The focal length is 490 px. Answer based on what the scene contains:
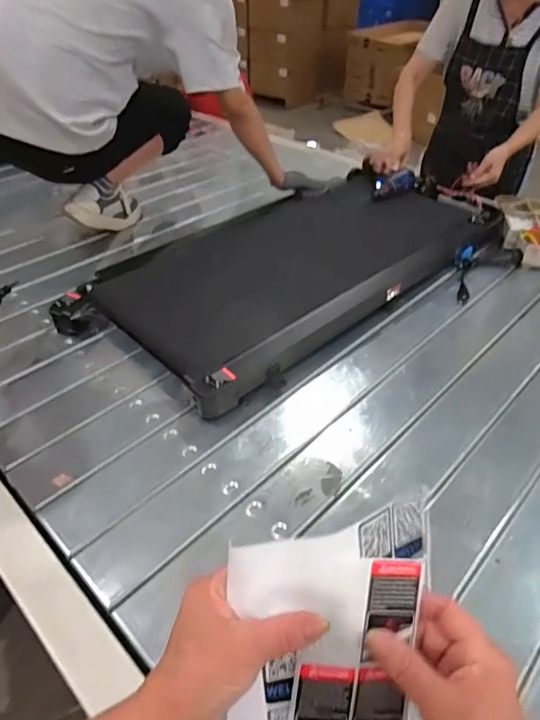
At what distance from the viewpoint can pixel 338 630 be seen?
30.8 cm

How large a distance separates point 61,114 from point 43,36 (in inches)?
5.94

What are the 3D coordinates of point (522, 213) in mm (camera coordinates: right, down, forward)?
(742, -432, 1450)

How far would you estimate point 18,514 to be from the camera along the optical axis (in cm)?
71.9

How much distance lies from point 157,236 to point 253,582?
4.474 ft

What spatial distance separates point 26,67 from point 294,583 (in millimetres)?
1189

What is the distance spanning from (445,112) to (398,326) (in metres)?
0.962

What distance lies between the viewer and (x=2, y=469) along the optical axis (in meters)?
0.783

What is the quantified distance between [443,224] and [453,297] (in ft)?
0.813

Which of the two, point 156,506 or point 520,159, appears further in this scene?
point 520,159

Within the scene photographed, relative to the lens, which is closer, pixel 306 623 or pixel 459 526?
pixel 306 623

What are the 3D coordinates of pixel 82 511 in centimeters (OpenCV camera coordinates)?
(-27.9, 22.4, 73.2)

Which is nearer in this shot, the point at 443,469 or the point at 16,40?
the point at 443,469

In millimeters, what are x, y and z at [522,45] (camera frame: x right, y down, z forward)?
(731, -910, 1428)

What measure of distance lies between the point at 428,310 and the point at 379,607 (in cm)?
93.3

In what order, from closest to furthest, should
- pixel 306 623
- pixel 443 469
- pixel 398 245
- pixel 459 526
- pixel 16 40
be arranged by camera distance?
pixel 306 623
pixel 459 526
pixel 443 469
pixel 16 40
pixel 398 245

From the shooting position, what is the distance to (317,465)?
2.601ft

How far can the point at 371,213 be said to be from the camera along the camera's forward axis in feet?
4.495

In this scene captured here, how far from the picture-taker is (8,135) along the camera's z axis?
3.711 ft

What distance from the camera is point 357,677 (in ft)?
1.016

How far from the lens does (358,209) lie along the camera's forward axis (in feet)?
4.567

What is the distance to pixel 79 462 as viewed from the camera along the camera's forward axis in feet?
2.674

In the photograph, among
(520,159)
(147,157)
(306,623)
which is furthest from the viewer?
(520,159)
